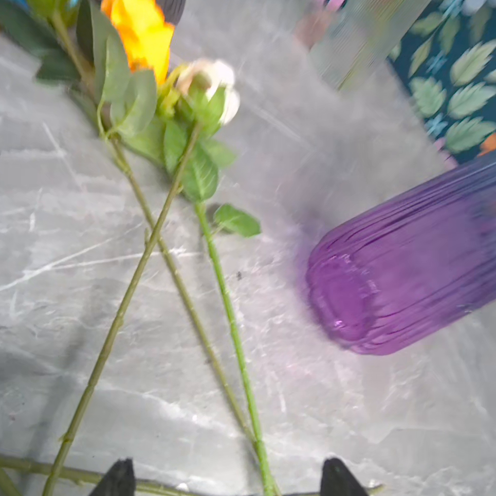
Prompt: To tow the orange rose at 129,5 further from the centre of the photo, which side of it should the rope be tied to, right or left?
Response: left

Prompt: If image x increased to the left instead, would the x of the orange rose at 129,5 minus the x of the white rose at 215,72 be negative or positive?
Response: positive

